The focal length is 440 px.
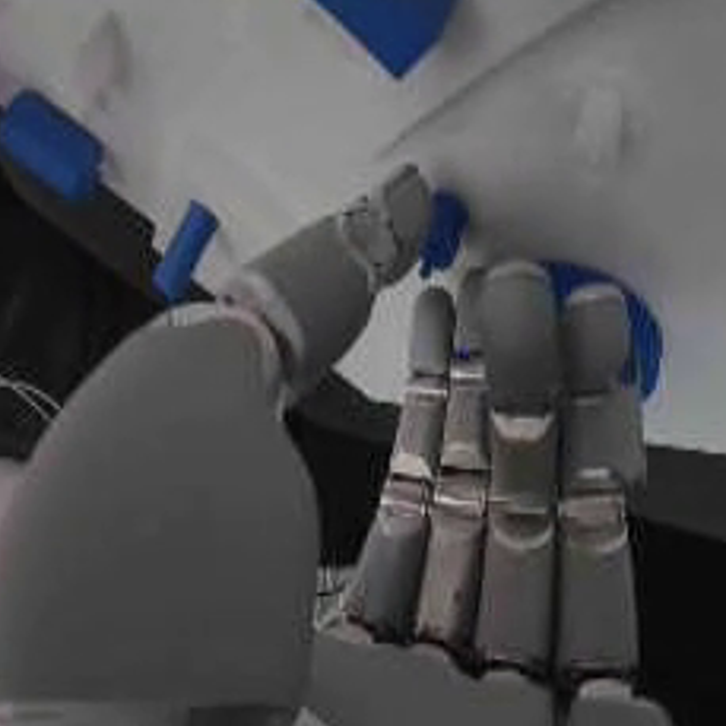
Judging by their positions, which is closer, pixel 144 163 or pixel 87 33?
pixel 87 33

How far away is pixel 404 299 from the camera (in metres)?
0.20

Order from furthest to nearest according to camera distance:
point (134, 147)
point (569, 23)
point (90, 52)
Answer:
point (134, 147)
point (90, 52)
point (569, 23)

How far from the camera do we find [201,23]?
0.364 feet

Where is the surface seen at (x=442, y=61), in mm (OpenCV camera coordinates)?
(18, -52, 84)

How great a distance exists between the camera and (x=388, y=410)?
16.74 inches

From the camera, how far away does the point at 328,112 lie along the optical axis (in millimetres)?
118

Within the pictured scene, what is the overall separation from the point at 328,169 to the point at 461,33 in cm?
7.4

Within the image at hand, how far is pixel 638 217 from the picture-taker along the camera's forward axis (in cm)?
9.5

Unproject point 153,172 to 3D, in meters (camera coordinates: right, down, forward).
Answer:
(-0.116, -0.087, 0.215)

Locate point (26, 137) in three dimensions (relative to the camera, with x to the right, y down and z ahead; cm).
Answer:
(-18.5, -10.4, 18.2)

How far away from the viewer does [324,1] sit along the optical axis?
0.207 feet

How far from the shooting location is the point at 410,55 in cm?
6.7

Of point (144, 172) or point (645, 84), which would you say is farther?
point (144, 172)

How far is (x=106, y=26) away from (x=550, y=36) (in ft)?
0.47

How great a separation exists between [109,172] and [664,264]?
0.29 m

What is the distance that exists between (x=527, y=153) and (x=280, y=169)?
0.307ft

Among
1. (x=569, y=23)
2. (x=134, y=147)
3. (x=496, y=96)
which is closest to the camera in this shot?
(x=569, y=23)

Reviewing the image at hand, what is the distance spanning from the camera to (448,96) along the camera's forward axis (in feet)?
0.30

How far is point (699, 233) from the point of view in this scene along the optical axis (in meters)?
0.09

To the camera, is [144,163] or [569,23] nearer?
[569,23]

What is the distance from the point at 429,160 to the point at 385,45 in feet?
0.18

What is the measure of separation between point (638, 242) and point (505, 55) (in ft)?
0.19
